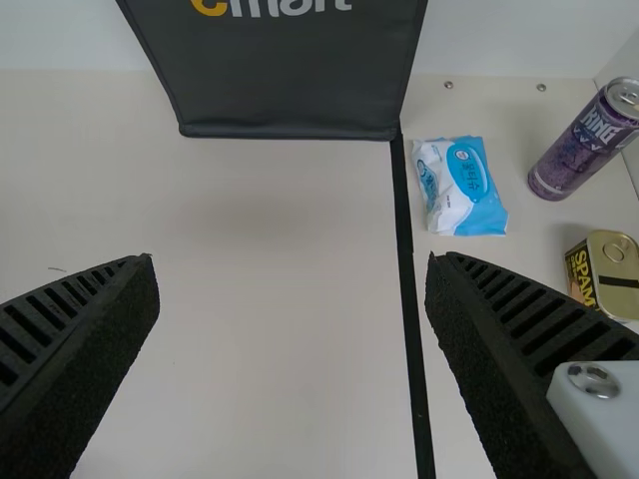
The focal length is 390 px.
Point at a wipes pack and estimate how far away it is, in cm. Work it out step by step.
Position in the image: (460, 194)
Opposite edges: (450, 140), (470, 235)
Span in the image = sqrt((470 - 450)^2 + (235 - 140)^2) = 97 px
True span: about 11.7 cm
Distance from the camera = focal length * true span / span in the image = 390 * 11.7 / 97 = 47.0 cm
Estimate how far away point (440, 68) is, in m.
0.585
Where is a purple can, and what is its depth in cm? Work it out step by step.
Position in the image: (606, 125)
Opposite edges: (572, 123), (611, 158)
Span in the image = sqrt((611 - 572)^2 + (158 - 123)^2) = 52 px
True span: about 5.4 cm
Distance from the camera = focal length * true span / span in the image = 390 * 5.4 / 52 = 40.5 cm
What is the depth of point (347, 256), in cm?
46.5
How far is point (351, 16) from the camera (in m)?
0.377
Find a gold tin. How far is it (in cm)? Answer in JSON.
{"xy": [602, 264], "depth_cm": 41.8}
